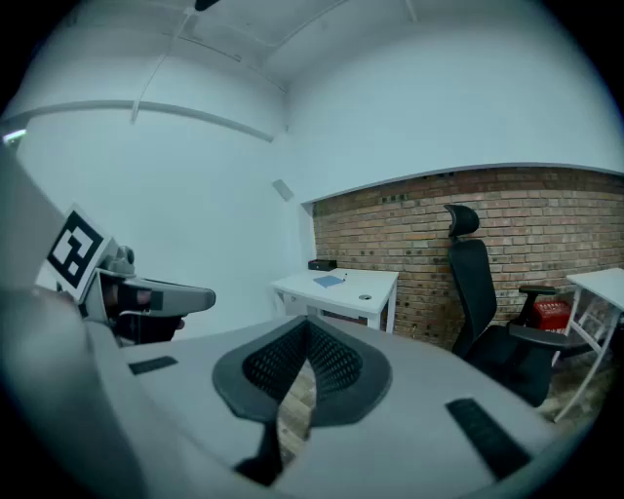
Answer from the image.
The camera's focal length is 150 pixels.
Estimate the real-world distance between point [387, 143] and point [295, 159].
Approximately 88.3 cm.

I want to know how far the desk near [341, 287] is from the camera.
Approximately 86.6 cm.

ok so point [246, 300] and point [295, 159], which one is further away from the camera in this shot
Point [295, 159].

Farther one, point [252, 211] or point [387, 143]?
Point [252, 211].

Find which of point [202, 295] and point [332, 237] lies farther from the camera.
Point [332, 237].

What distance is there between point [332, 237] and the desk near [341, 287]?
Approximately 62.5 cm.

Does point [401, 301] lie beyond 60 cm of the camera? Return a boolean.
True

